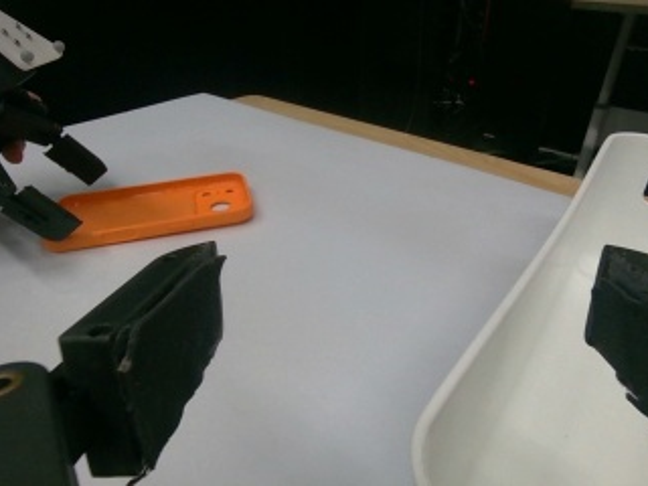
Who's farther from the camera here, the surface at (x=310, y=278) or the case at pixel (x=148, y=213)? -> the case at pixel (x=148, y=213)
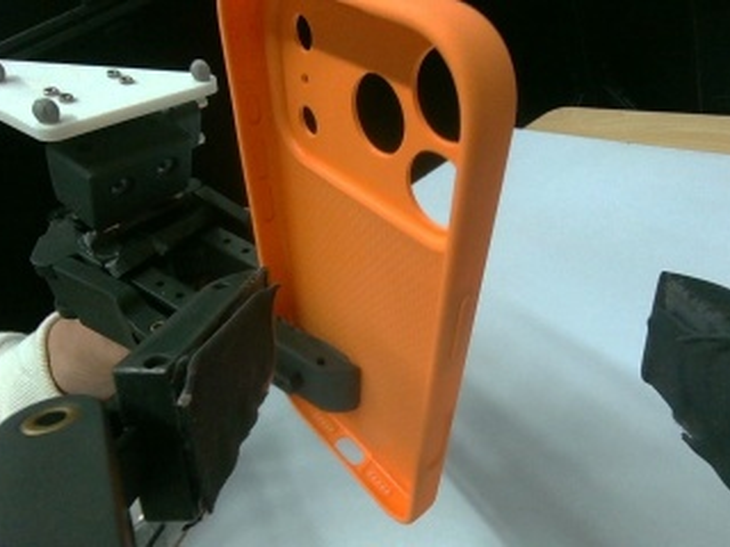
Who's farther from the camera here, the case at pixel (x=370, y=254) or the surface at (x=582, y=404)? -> the surface at (x=582, y=404)
